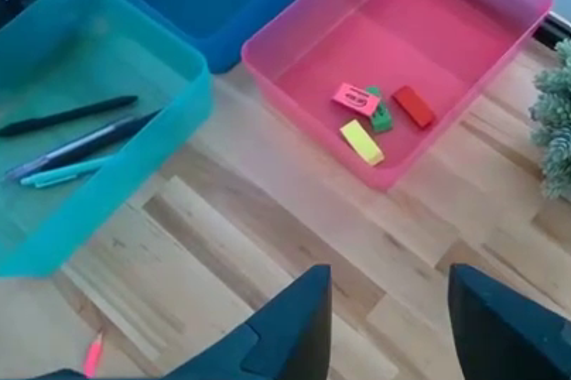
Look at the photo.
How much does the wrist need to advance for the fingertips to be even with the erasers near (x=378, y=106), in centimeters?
36.9

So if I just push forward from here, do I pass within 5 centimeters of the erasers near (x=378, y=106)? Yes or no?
yes

